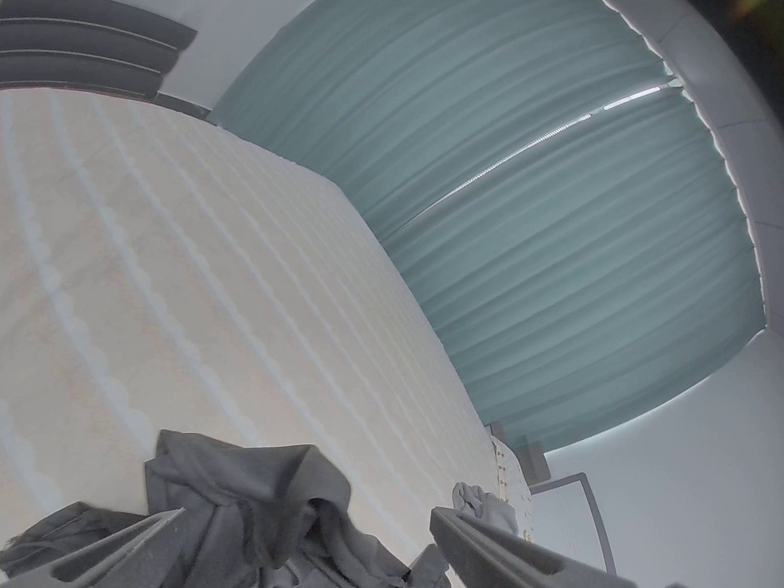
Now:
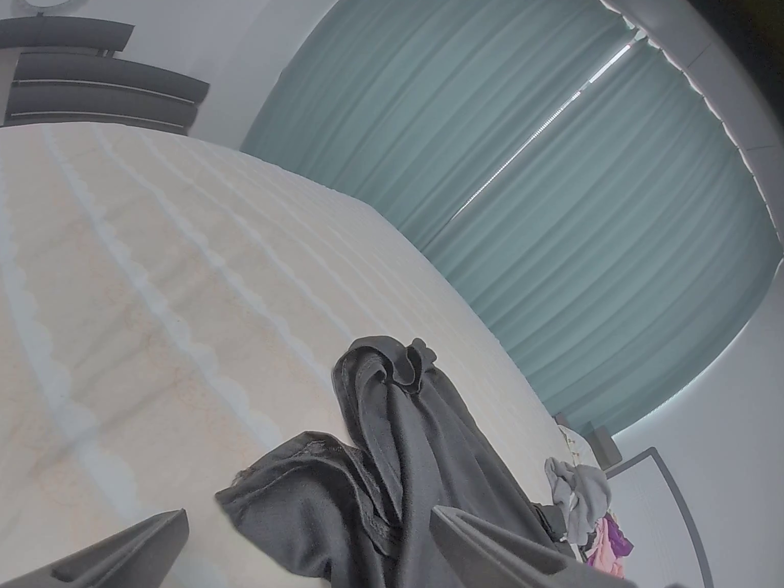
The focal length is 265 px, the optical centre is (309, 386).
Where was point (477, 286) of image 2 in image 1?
[435, 284]
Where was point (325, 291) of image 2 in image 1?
[187, 306]
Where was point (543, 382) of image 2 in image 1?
[484, 391]
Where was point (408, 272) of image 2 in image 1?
[343, 268]
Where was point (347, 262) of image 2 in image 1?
[247, 260]
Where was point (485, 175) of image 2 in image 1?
[467, 174]
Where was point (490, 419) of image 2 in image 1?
[387, 450]
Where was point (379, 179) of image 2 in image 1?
[356, 157]
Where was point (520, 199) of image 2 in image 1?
[497, 206]
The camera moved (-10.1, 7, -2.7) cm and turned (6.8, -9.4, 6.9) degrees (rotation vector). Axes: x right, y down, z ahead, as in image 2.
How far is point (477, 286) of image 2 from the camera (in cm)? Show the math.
Same point in image 1: (435, 284)
Lens distortion: too large to triangulate
Depth by eye ~ 129.5 cm
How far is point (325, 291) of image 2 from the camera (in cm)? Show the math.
Same point in image 1: (187, 306)
Lens distortion: too large to triangulate
Depth by eye ~ 28.5 cm
